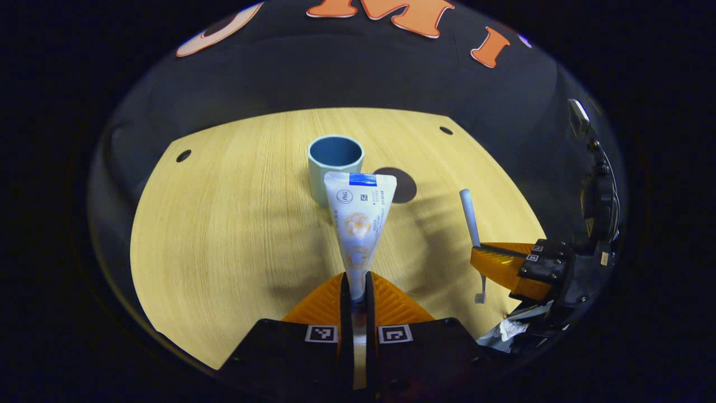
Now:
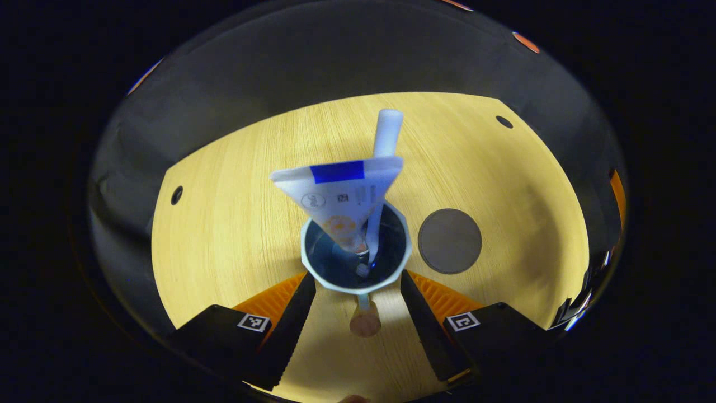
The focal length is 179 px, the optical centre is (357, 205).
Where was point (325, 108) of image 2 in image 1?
[314, 113]
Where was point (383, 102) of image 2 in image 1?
[356, 113]
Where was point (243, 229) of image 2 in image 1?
[240, 178]
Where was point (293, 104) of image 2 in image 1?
[292, 107]
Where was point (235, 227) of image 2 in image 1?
[233, 177]
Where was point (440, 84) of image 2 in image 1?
[401, 103]
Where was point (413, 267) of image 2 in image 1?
hidden
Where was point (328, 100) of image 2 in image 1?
[317, 108]
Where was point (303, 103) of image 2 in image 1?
[299, 107]
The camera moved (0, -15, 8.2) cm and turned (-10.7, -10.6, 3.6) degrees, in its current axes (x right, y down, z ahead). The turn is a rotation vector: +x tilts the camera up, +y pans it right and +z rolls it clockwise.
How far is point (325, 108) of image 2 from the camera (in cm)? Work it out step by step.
In image 1: (314, 113)
Lens distortion: too large to triangulate
Depth ≈ 33.3 cm
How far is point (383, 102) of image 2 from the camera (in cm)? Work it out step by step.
In image 1: (356, 113)
Lens distortion: too large to triangulate
Depth ≈ 33.4 cm
